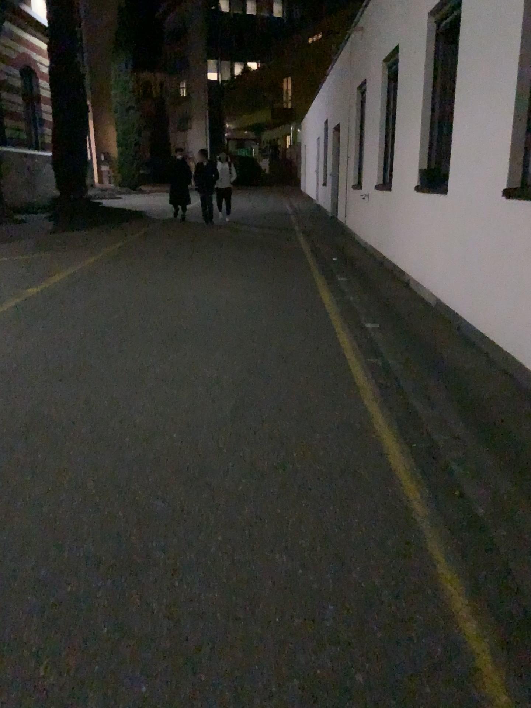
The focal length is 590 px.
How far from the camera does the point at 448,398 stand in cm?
361

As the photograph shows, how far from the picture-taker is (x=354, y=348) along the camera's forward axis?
461cm

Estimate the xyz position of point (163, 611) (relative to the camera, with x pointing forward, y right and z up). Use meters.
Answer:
(1.93, -0.33, -0.87)

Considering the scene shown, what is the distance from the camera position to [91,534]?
2.32 metres

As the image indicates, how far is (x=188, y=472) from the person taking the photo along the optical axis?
9.20 ft

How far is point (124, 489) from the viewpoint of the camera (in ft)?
8.66

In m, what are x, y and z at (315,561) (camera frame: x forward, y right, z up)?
(2.19, 0.19, -0.80)

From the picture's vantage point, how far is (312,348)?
182 inches

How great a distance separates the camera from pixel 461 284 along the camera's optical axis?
4715 mm

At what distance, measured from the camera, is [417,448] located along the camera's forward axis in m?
3.07

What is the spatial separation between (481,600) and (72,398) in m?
2.59

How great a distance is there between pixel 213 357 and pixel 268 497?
1957 mm

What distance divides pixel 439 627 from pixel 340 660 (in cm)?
36

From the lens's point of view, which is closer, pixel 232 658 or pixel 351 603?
pixel 232 658

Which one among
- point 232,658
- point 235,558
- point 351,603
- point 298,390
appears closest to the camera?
point 232,658

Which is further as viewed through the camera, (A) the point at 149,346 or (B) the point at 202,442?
(A) the point at 149,346

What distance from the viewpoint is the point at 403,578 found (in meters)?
2.11

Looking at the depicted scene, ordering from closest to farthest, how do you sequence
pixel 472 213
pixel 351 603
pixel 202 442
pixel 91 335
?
pixel 351 603 → pixel 202 442 → pixel 472 213 → pixel 91 335

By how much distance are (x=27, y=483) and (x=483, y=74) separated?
3833 millimetres

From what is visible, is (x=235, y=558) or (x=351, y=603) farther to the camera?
(x=235, y=558)

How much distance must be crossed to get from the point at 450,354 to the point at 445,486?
5.94ft

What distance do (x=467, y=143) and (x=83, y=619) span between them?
398 cm

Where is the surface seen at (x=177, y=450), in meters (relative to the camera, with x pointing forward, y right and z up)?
(3.02, -0.45, -0.54)
